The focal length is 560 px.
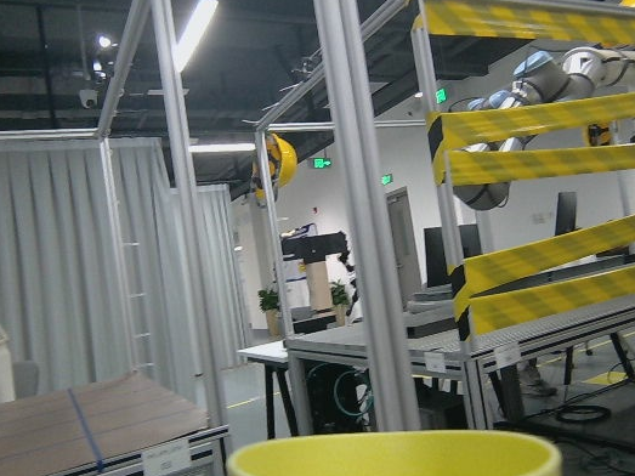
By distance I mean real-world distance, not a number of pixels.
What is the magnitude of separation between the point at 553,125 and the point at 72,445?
1.463 m

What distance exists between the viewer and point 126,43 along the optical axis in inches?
59.13

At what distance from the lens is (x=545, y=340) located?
1.460m

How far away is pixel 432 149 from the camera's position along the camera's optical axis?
141.2 cm

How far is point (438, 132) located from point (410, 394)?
100.1 cm

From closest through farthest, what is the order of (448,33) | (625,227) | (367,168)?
(367,168)
(448,33)
(625,227)

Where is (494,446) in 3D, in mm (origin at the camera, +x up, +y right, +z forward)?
(-65, 55, 171)

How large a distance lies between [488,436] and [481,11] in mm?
1561

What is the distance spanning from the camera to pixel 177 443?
3.353ft

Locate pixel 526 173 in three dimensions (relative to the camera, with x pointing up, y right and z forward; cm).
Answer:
(18.1, 58.2, 154.7)

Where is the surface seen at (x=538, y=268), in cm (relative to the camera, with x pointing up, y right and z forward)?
(-8.5, 60.9, 152.4)

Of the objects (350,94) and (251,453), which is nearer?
(251,453)

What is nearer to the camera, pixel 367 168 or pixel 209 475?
pixel 367 168

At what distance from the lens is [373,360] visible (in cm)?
52.6

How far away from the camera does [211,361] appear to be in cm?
108.2

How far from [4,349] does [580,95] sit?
2454 millimetres

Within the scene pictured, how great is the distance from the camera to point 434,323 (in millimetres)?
1801

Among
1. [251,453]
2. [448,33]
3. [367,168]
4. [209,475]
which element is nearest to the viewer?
[251,453]

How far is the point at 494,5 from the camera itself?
1.544 meters

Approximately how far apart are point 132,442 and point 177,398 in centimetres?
37.7

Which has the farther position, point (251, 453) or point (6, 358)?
point (6, 358)

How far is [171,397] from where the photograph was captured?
1472 millimetres

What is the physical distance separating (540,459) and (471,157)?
1.390m
